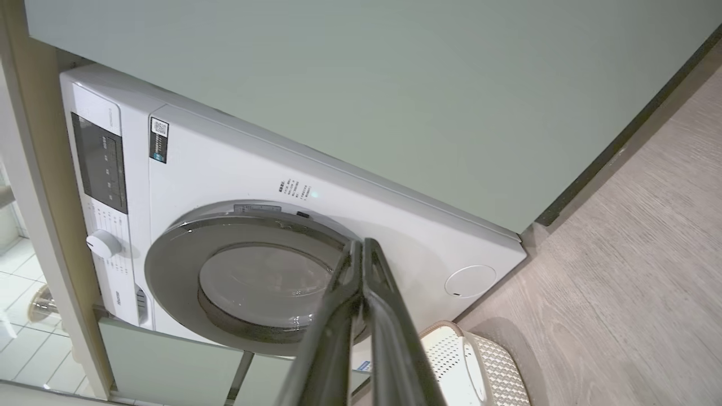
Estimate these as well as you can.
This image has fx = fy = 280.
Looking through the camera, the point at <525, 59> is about 34.6 centimetres away.
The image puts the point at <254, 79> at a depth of 34.7 centimetres.
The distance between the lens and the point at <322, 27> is 31.7 centimetres.
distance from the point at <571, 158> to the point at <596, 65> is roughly 13.9 centimetres
